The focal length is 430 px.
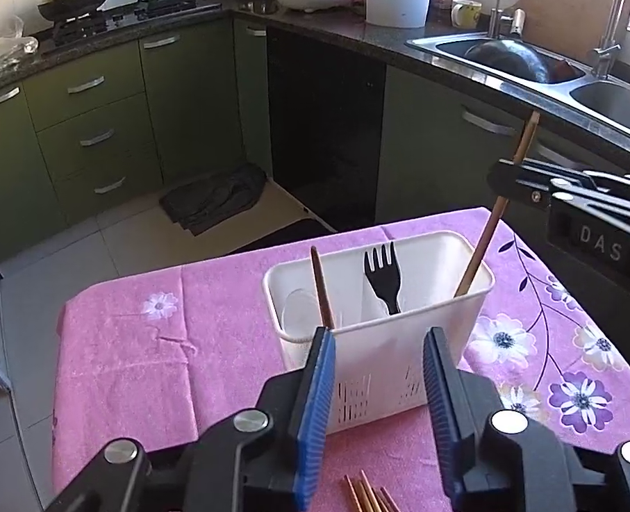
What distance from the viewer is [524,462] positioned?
2.47 inches

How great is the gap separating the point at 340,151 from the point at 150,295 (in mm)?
956

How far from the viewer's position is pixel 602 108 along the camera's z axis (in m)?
0.86

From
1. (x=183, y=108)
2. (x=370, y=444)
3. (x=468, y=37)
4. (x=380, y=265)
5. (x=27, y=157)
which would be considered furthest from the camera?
(x=183, y=108)

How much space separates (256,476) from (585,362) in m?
0.43

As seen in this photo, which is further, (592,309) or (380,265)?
(592,309)

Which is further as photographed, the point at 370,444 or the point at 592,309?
the point at 592,309

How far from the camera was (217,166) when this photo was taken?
191.2 centimetres

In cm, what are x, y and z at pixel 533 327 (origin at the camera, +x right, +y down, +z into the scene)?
(23.6, 8.1, 41.9)

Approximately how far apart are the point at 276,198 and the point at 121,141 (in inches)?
28.13

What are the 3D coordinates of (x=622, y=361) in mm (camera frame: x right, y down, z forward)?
(330, 122, 369)

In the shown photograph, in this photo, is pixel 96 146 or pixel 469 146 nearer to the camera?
pixel 469 146

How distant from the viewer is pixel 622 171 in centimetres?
58.6

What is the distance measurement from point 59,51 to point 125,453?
1645 millimetres

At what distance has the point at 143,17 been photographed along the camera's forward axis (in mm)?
1414

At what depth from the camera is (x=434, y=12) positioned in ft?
4.11

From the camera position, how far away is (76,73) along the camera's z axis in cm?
126.9

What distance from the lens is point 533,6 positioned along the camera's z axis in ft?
3.33

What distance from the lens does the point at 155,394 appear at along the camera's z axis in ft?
1.24

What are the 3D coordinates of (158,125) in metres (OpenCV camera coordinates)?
(-0.651, -0.518, 1.611)

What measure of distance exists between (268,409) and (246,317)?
36.3cm

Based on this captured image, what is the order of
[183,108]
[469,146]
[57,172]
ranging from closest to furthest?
1. [469,146]
2. [57,172]
3. [183,108]

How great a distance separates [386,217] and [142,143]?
1.04 meters
